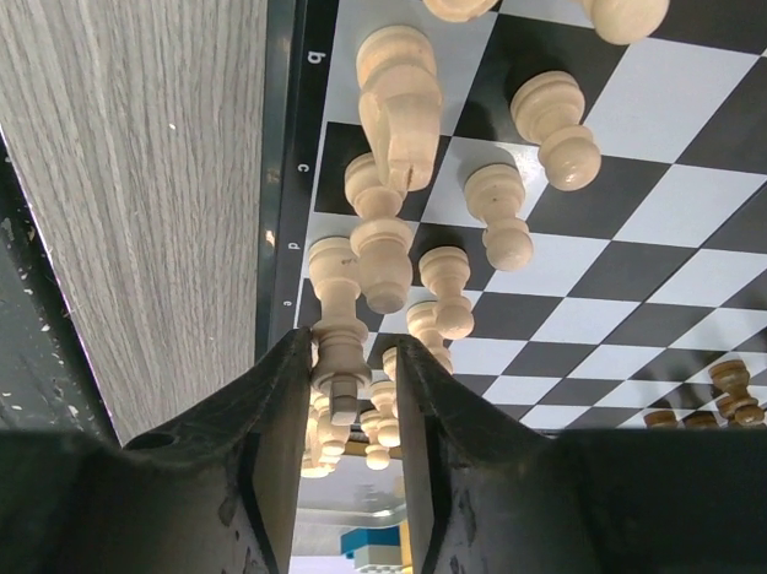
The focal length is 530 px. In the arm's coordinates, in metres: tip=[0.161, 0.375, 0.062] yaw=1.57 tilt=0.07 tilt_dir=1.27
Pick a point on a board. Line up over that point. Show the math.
Board: pixel (703, 266)
Where the gripper would land: (350, 341)
Error right in the image ≈ 0.124 m
Error up in the image ≈ -0.012 m, ignoring height (the point only appears above the landing spot because of the viewpoint)
Image right, in the arm's axes = (cos(yaw), sin(yaw)) = (cos(1.57), sin(1.57)) = (0.001, 1.000)
Image up, in the arm's axes = (-sin(yaw), cos(yaw)) = (-1.000, 0.001)
Move = error right × image right + error up × image up = 0.124 × (0.001, 1.000) + (-0.012) × (-1.000, 0.001) = (0.012, 0.124) m
Target = tip + move = (0.161, 0.375) + (0.012, 0.124) = (0.173, 0.499) m
Distance to move = √(0.012² + 0.124²) = 0.125 m
Already lined up (within 0.02 m)? 0.125 ≥ 0.02, so no
